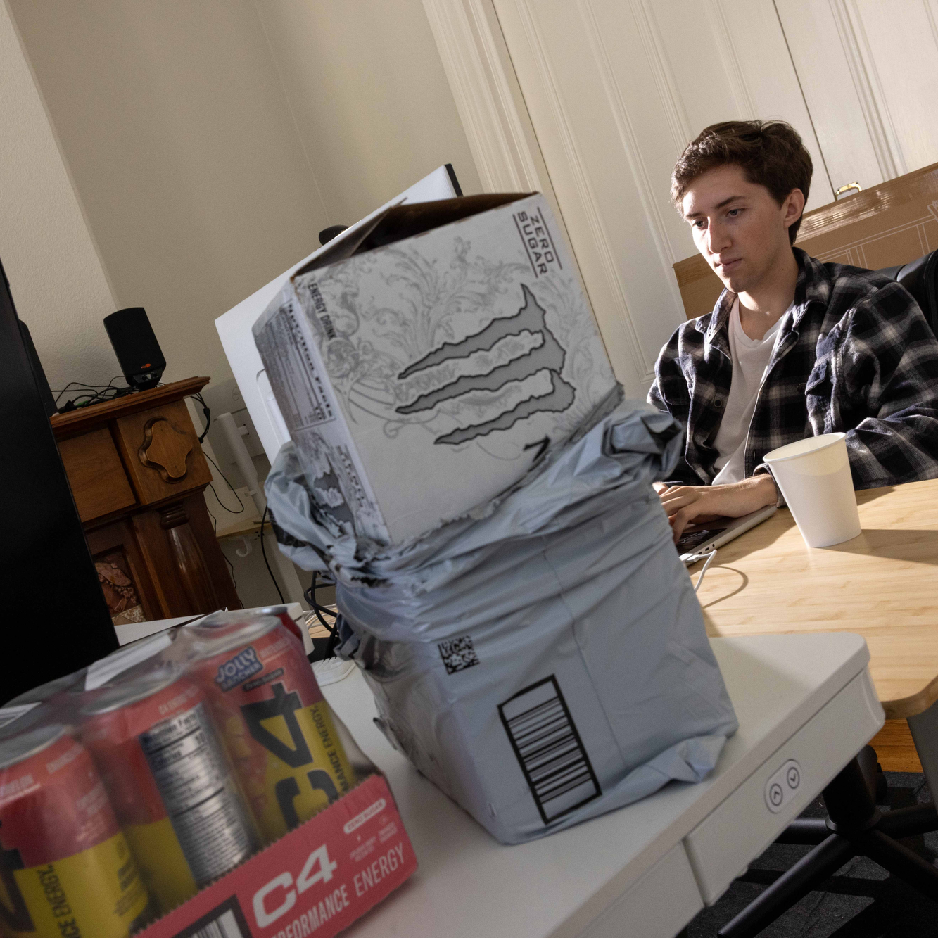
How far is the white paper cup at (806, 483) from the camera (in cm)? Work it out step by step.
Edge pixels: (802, 439), (828, 545)
True size ≈ 12.1 cm
Apparent size = √((828 − 802)² + (545 − 439)²) = 109 px
Focal length ≈ 890 px
Distance = focal length × true size / apparent size = 890 × 12.1 / 109 = 98.8 cm
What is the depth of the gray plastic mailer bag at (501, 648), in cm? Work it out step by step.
Edge pixels: (622, 401), (694, 780)
True size ≈ 21.5 cm
Apparent size = √((694 − 622)² + (780 − 401)²) = 386 px
Distance = focal length × true size / apparent size = 890 × 21.5 / 386 = 49.6 cm
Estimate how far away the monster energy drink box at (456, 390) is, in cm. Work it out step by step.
Edge pixels: (285, 422), (583, 288)
True size ≈ 17.9 cm
Apparent size = √((583 − 285)² + (422 − 288)²) = 327 px
Distance = focal length × true size / apparent size = 890 × 17.9 / 327 = 48.7 cm
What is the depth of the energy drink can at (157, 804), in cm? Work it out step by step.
Edge pixels: (126, 682), (214, 880)
True size ≈ 10.4 cm
Apparent size = √((214 − 126)² + (880 − 682)²) = 217 px
Distance = focal length × true size / apparent size = 890 × 10.4 / 217 = 42.7 cm
